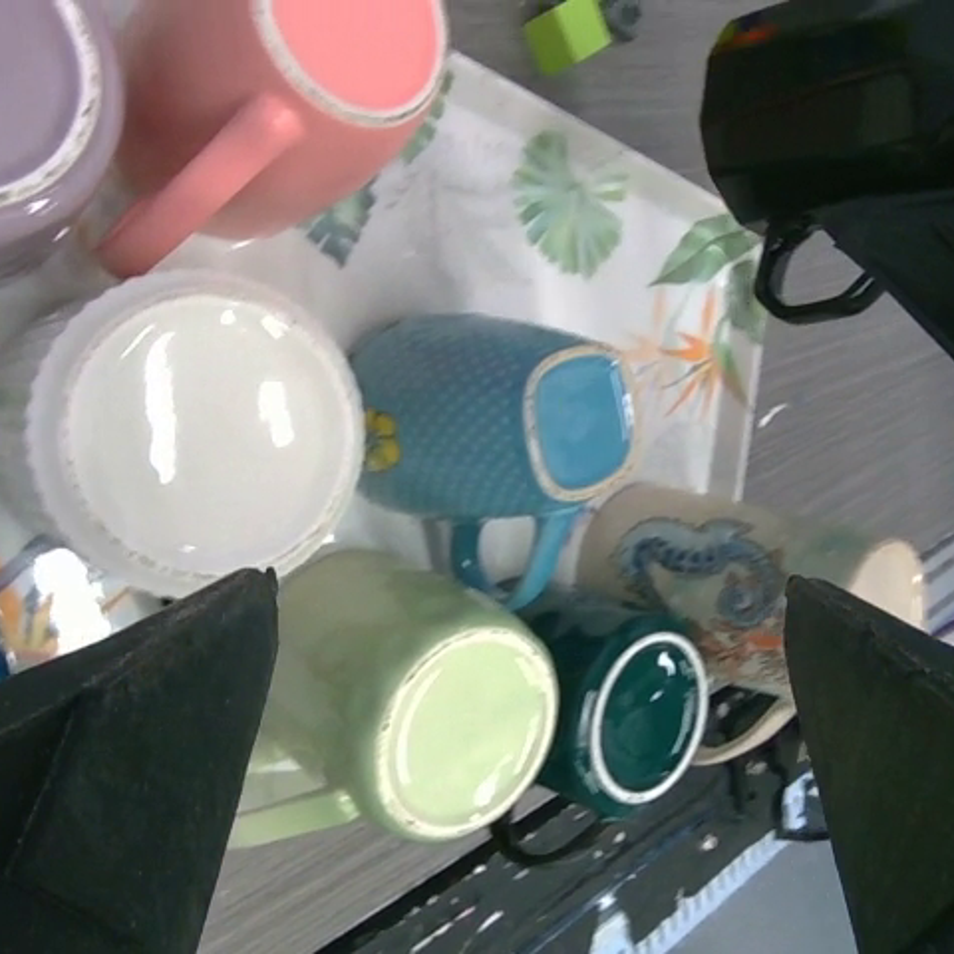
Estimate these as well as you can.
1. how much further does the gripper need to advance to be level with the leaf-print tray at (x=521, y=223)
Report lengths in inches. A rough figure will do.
10
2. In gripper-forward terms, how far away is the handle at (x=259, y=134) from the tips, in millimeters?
129
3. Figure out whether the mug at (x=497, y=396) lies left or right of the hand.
left
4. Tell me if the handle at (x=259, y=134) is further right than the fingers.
No.
